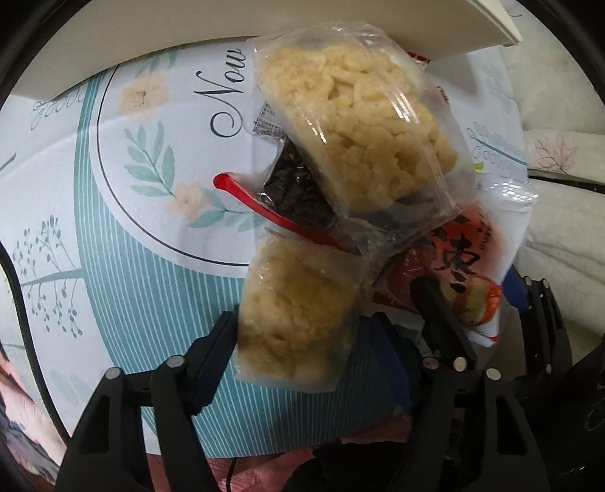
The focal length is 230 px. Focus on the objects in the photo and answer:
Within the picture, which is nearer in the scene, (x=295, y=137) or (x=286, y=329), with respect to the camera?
(x=295, y=137)

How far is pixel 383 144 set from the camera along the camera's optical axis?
2.88 inches

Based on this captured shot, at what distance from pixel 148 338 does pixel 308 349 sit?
0.10 metres

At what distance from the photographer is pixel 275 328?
4.11 inches

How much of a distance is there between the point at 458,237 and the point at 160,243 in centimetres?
15.0

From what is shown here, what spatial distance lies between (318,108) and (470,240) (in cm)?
9.1

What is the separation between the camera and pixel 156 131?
9.1 cm

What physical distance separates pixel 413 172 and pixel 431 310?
6.5 centimetres

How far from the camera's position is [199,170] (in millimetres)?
103

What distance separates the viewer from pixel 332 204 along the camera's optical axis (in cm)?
9.1

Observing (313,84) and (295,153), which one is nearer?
(313,84)

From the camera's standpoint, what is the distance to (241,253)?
118 mm

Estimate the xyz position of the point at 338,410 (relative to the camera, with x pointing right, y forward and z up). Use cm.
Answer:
(3.2, 16.7, -13.1)

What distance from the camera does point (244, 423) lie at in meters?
0.15

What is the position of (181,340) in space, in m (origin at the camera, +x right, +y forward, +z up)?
(-0.071, 0.120, -0.050)

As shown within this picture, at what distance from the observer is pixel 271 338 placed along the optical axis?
0.350ft

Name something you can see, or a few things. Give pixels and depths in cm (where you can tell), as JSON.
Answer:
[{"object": "floral tablecloth", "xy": [125, 212], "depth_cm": 9.6}, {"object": "red strip", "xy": [261, 207]}]

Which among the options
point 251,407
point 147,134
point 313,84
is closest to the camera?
point 313,84
